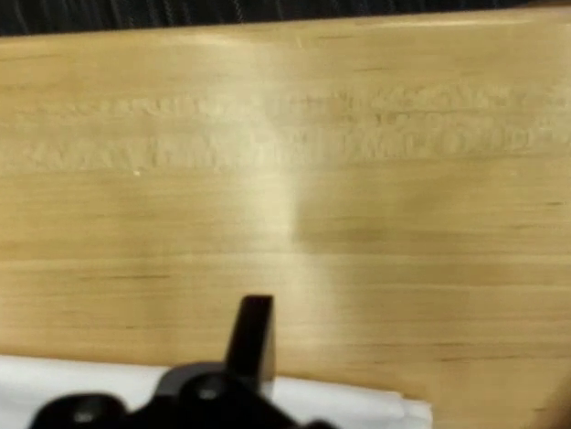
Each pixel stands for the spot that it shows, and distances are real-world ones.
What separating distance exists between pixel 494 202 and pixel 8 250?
0.640 ft

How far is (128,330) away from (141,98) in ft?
0.306

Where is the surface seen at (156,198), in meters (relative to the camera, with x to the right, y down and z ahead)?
(-0.050, -0.006, 0.270)

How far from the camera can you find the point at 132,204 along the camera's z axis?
0.272 m

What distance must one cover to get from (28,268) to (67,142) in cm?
5.4

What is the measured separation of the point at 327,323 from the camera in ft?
0.866

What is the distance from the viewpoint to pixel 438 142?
0.250 metres

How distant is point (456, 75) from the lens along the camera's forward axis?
24.6 cm

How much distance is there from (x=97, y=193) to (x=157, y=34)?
66mm

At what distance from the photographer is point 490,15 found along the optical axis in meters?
0.244

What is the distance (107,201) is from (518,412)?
0.183m

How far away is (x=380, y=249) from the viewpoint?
0.258 metres

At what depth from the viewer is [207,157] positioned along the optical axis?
0.868 ft

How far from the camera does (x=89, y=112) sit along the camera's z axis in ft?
0.887

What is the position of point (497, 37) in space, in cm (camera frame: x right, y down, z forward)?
(7.7, -6.4, 24.3)

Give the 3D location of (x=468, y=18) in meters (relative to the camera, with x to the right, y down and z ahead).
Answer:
(0.067, -0.071, 0.245)

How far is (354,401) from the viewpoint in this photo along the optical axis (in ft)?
0.845

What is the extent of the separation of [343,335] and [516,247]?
0.248ft
